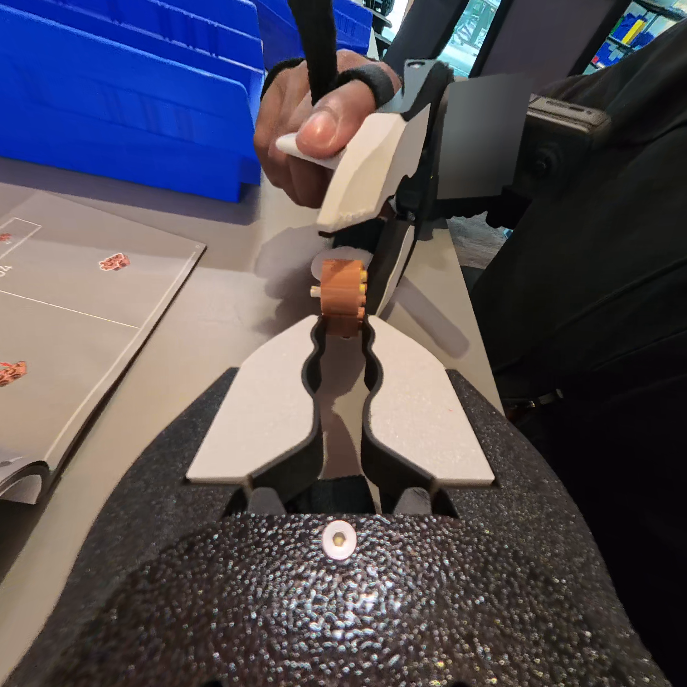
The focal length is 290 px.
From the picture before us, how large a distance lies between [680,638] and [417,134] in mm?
351

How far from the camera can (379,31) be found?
1725 mm

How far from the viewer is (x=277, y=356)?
0.325ft

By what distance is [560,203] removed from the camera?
0.28 metres

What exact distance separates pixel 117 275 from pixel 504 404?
358mm

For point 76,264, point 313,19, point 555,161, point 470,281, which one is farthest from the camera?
point 470,281

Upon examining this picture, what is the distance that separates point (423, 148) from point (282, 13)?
0.69m

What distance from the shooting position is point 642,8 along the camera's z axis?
3706 mm

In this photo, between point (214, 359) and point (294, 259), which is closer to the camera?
point (214, 359)

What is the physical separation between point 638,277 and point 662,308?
1.15 inches

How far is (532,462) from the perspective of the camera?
6.6cm

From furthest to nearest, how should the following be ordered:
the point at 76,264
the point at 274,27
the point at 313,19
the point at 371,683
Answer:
1. the point at 274,27
2. the point at 76,264
3. the point at 313,19
4. the point at 371,683

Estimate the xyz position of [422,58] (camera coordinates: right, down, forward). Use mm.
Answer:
(202, -725, 734)

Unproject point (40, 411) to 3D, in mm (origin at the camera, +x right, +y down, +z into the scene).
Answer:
(-156, 35, 148)

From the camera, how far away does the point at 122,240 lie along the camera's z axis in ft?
0.73

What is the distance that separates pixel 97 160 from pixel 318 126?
0.24 metres

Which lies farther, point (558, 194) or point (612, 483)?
point (612, 483)

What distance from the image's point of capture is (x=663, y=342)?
187 mm

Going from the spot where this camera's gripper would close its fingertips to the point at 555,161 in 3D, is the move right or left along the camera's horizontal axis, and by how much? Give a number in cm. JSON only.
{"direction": "right", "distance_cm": 11.9}

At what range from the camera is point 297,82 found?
6.39 inches

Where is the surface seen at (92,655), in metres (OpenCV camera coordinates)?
(-0.033, 0.041, 0.038)

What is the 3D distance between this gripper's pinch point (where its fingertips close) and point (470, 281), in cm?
43.5

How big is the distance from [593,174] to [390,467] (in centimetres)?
34.0

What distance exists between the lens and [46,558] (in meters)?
0.13

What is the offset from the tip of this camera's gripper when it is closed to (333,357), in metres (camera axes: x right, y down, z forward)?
(-0.007, 0.022, 0.086)

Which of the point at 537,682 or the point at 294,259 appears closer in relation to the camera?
the point at 537,682

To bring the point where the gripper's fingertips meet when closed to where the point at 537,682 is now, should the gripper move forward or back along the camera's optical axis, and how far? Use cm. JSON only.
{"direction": "back", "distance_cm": 10.7}
